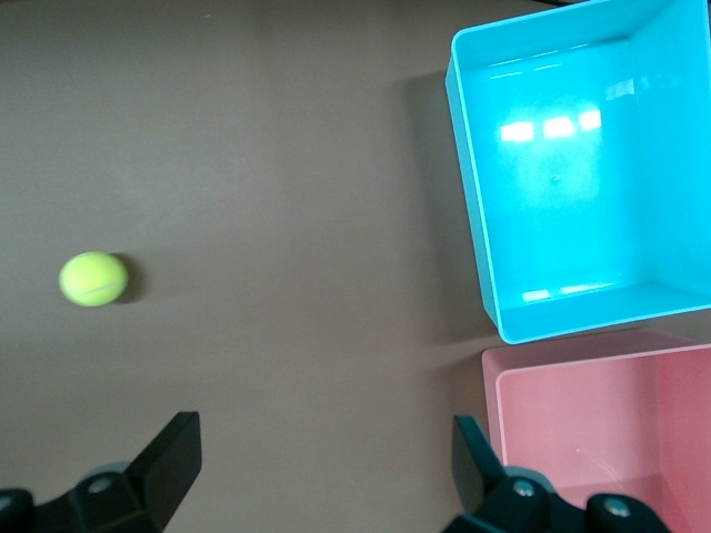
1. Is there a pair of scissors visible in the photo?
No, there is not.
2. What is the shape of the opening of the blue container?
Roughly rectangular.
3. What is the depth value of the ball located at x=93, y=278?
50 cm
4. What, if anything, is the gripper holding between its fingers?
Nothing; it is empty.
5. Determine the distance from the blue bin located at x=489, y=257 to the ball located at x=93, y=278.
45 cm
